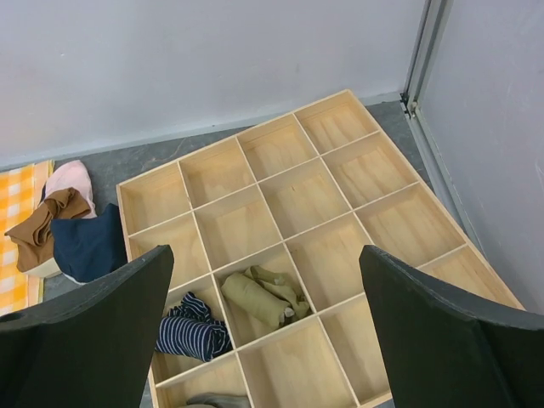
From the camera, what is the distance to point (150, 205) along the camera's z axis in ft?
1.94

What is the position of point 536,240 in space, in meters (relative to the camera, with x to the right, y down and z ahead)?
(0.303, 0.040, 0.374)

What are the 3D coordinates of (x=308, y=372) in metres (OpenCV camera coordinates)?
(0.049, 0.215, 0.423)

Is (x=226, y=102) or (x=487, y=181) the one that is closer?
(x=487, y=181)

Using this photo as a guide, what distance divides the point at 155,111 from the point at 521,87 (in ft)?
1.87

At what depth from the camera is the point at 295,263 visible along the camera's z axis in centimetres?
49.4

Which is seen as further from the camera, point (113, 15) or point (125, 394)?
point (113, 15)

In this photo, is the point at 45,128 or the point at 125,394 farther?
the point at 45,128

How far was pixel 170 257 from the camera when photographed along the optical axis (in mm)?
146

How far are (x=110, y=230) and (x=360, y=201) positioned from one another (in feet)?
1.30

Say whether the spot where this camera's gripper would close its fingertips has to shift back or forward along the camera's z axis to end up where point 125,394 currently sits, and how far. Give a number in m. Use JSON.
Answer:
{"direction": "back", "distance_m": 0.050}

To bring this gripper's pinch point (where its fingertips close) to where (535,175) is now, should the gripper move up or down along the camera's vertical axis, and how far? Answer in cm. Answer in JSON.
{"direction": "up", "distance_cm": 5.3}

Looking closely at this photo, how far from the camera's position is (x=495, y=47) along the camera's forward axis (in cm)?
39.5

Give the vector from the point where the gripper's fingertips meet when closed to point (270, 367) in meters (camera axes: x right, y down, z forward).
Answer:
(0.002, 0.192, 0.284)

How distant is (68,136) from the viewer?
0.67 m

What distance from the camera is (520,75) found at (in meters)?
0.36

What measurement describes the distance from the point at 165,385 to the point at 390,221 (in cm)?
38.2

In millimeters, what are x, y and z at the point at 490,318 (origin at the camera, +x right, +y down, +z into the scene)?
(44, 23, 66)

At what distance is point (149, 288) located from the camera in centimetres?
11.8

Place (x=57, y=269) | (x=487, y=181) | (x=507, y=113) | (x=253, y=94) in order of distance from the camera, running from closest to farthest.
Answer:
(x=507, y=113) → (x=487, y=181) → (x=57, y=269) → (x=253, y=94)

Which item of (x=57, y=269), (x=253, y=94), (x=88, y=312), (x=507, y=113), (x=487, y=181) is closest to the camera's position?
(x=88, y=312)

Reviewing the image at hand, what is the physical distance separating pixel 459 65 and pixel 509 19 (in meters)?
0.11

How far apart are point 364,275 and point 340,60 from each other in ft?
1.75

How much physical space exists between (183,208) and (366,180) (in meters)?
0.31

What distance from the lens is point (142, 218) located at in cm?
57.7

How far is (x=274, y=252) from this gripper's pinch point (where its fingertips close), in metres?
0.34

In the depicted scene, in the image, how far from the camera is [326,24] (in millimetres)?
525
